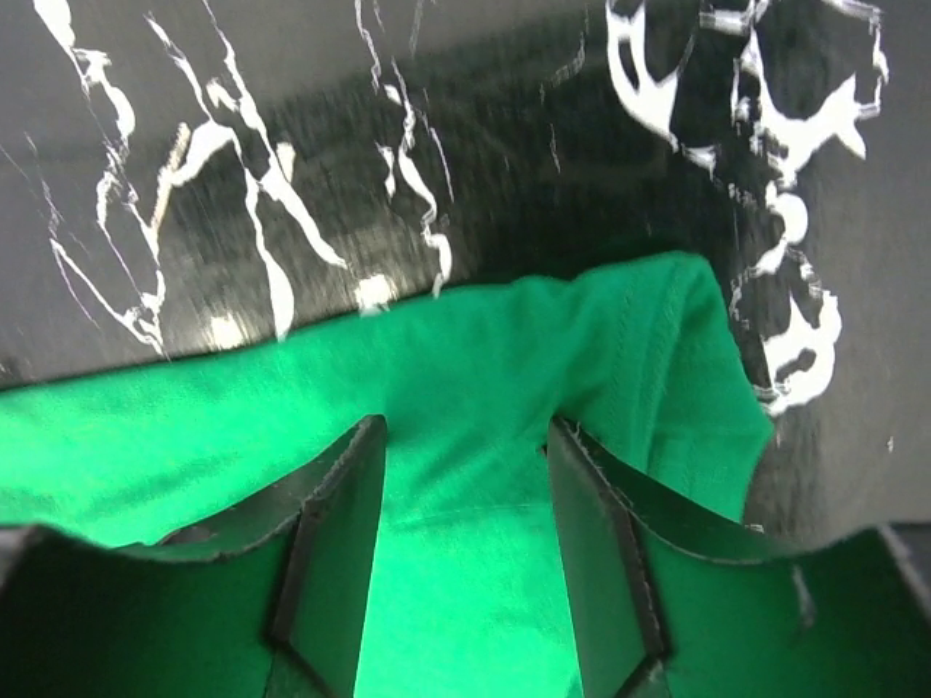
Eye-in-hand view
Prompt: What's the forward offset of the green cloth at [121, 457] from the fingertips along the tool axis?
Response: 1.1 cm

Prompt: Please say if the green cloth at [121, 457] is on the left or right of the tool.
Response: left

